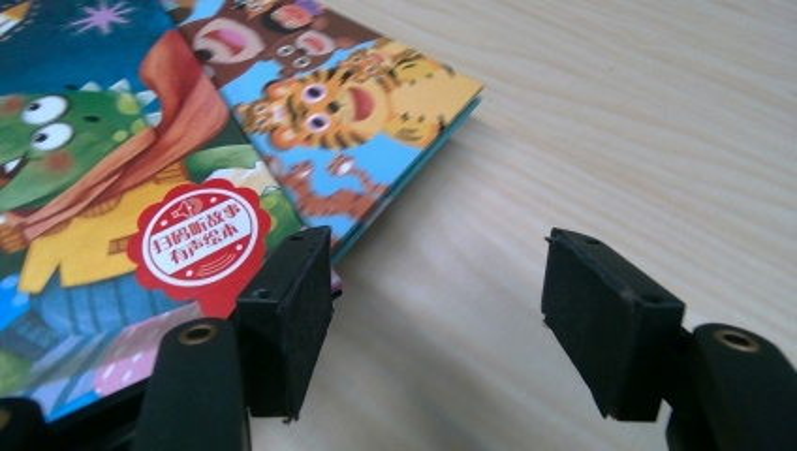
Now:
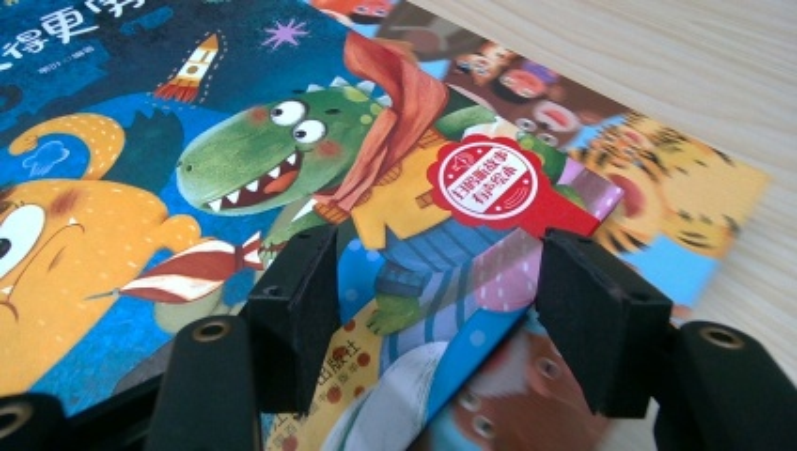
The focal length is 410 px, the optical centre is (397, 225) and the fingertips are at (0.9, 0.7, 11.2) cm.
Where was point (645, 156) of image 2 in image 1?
[383, 72]
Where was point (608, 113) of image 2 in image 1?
[363, 39]
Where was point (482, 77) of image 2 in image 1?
[253, 13]
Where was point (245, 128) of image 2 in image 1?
out of view
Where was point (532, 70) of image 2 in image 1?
[303, 5]
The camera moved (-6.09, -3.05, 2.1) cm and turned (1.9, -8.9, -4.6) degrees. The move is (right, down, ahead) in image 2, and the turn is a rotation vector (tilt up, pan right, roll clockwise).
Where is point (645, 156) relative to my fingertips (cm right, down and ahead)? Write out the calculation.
In image 1: (383, 72)
Lens distortion: small
With the camera's turn undone = (383, 72) rotated by (-1.9, 8.9, 4.6) degrees = (458, 88)
Disparity in x = 458 − 645 = -187 px
Pixels from centre = 458 − 397 = 61 px
Depth = (focal length × move right − pixels from centre × move ahead) / disparity = (410 × (-6.09) − 61 × 2.1) / (-187) = (-2496.9 − 128.1) / (-187) = -2625 / (-187) = 14.0 cm
Right of the camera = (x − centre x) × depth / focal length = (645 − 397) × 14.0 / 410 = 8.5 cm
Down from the camera = (y − centre y) × depth / focal length = (156 − 225) × 14.0 / 410 = -2.4 cm
From the fingertips = (right, down, depth) − fingertips = (8.5, -2.4, 14.0) − (0.9, 0.7, 11.2) = (7.6, -3.1, 2.8) cm
If I closed now, would that point be between the fingertips? no
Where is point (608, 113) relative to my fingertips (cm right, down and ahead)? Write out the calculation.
In image 1: (363, 39)
Lens distortion: small
With the camera's turn undone = (363, 39) rotated by (-1.9, 8.9, 4.6) degrees = (441, 55)
Disparity in x = 441 − 608 = -167 px
Pixels from centre = 441 − 397 = 44 px
Depth = (focal length × move right − pixels from centre × move ahead) / disparity = (410 × (-6.09) − 44 × 2.1) / (-167) = (-2496.9 − 92.4) / (-167) = -2589.3 / (-167) = 15.5 cm
Right of the camera = (x − centre x) × depth / focal length = (608 − 397) × 15.5 / 410 = 8.0 cm
Down from the camera = (y − centre y) × depth / focal length = (113 − 225) × 15.5 / 410 = -4.2 cm
From the fingertips = (right, down, depth) − fingertips = (8.0, -4.2, 15.5) − (0.9, 0.7, 11.2) = (7.1, -4.9, 4.3) cm
If I closed now, would that point be between the fingertips? no
